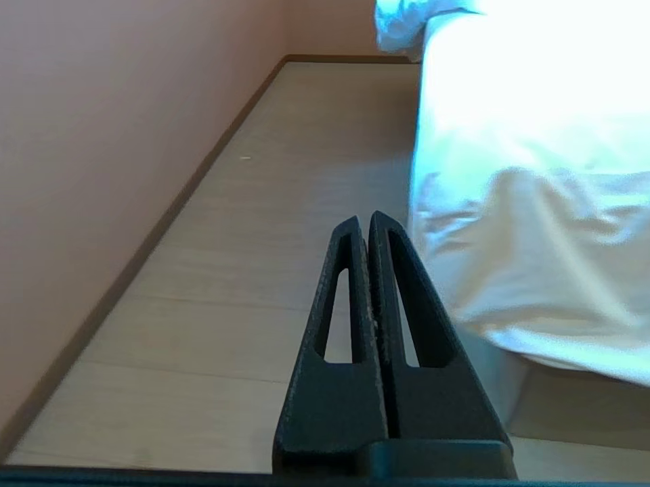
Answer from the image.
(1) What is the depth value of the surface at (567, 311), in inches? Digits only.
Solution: 19.7
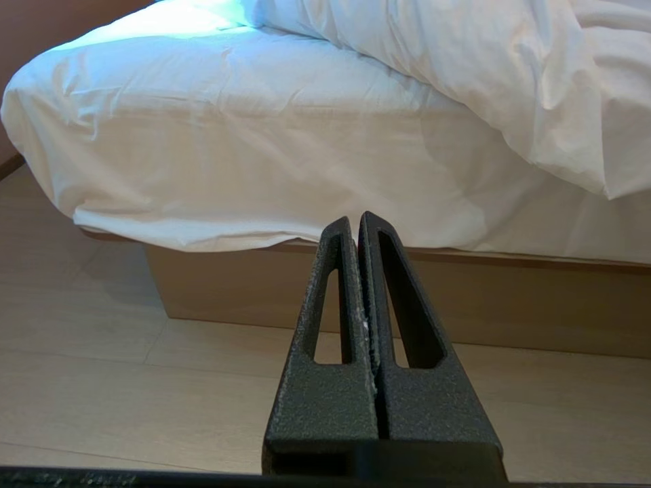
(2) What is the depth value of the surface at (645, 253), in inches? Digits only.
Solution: 25.7
